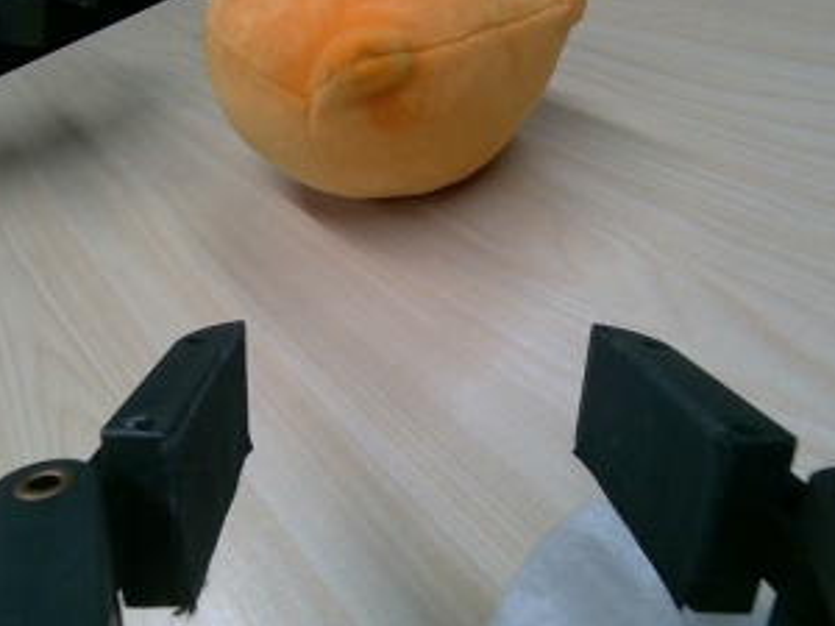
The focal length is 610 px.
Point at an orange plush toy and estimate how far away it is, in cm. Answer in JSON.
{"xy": [382, 79], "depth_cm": 18.6}
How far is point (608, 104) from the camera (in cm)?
27.6
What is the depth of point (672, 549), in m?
0.076
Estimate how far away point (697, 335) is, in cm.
18.1
